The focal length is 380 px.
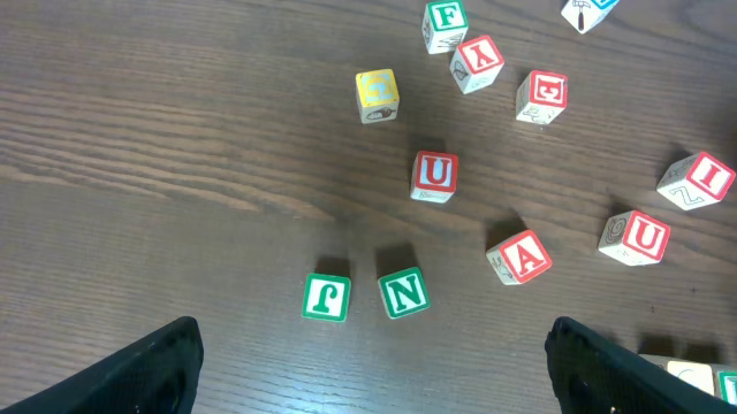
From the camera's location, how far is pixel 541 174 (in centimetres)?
31.3

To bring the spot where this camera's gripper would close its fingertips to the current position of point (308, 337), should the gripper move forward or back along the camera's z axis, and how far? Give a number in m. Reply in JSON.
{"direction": "forward", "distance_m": 0.183}

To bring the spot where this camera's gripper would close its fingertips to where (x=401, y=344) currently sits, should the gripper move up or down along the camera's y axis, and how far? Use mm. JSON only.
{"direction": "down", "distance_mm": 68}

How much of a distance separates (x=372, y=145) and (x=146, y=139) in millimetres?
190

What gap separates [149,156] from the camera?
309 mm

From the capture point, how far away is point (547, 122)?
31.9 cm

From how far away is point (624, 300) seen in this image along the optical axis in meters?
0.289

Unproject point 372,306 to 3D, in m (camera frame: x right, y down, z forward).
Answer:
(0.001, 0.075, 0.285)

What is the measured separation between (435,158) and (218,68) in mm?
210

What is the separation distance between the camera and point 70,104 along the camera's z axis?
12.58 inches

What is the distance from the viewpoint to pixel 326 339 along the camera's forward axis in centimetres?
27.8

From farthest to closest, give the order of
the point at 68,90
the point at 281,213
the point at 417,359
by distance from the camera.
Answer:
1. the point at 68,90
2. the point at 281,213
3. the point at 417,359

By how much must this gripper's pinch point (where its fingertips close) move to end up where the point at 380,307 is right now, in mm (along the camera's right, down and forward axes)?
(8, 42, 189)

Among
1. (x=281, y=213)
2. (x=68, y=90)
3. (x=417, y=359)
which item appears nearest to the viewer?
(x=417, y=359)

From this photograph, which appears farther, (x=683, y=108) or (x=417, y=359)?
(x=683, y=108)

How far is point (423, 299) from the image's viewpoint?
25.7 centimetres

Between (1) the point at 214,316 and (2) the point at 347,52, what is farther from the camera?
(2) the point at 347,52

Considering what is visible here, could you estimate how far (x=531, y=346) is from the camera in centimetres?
28.0

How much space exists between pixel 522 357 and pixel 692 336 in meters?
0.135

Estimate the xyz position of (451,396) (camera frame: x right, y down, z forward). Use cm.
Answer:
(5.9, 13.7, 27.1)

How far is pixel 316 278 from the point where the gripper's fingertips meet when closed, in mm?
168

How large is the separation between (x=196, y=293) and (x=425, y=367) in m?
0.181

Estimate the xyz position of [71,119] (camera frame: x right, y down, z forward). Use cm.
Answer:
(-25.6, -7.6, 31.6)

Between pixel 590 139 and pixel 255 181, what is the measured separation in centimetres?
28.7

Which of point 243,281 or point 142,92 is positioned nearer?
point 243,281

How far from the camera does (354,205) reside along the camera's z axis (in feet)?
0.993

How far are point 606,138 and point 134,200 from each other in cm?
40.0
